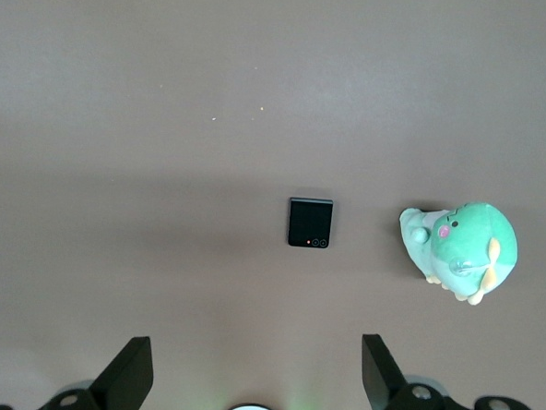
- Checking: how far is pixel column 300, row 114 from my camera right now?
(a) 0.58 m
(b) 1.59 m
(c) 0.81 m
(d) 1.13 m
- a
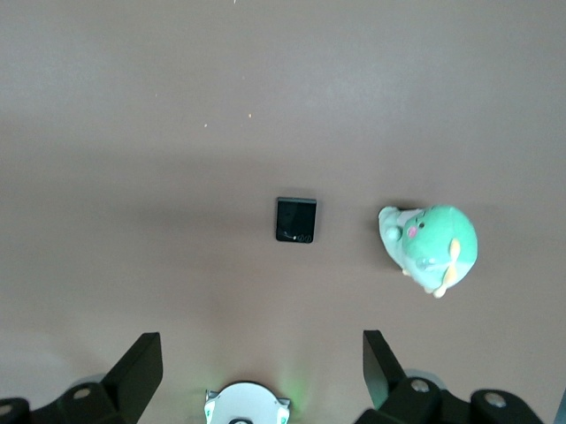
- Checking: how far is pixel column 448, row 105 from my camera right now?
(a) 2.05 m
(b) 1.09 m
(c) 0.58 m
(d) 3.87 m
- c
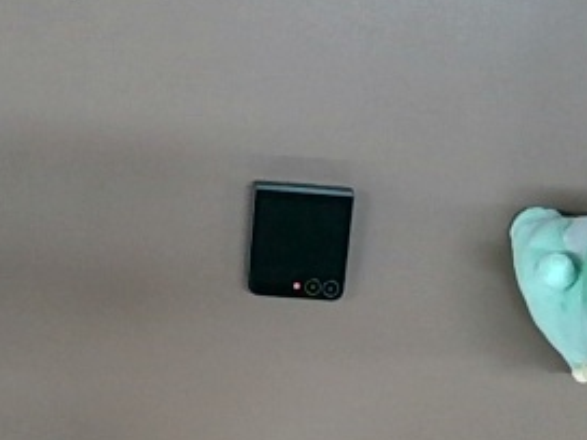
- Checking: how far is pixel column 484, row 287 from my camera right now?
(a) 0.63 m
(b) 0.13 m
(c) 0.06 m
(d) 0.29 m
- a
